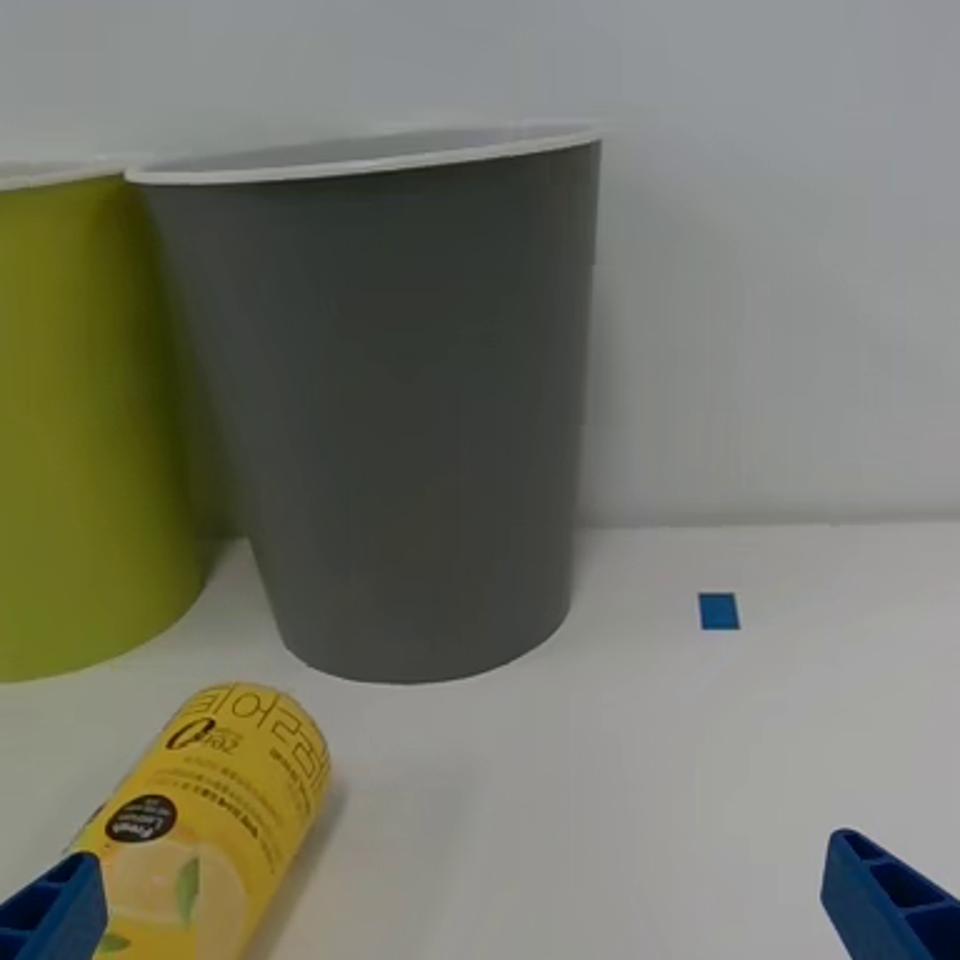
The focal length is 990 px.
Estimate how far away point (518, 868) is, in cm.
35.5
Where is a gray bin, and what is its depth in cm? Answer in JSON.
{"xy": [393, 381], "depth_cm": 37.9}
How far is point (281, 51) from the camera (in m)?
0.500
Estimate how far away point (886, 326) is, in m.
0.536
